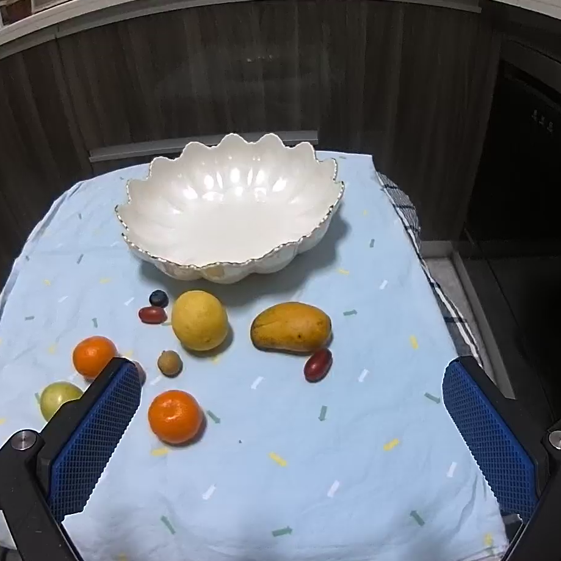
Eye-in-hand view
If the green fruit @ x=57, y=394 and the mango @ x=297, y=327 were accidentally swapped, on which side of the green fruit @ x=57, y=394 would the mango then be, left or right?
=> left
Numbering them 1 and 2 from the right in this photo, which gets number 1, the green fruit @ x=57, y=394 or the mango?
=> the mango
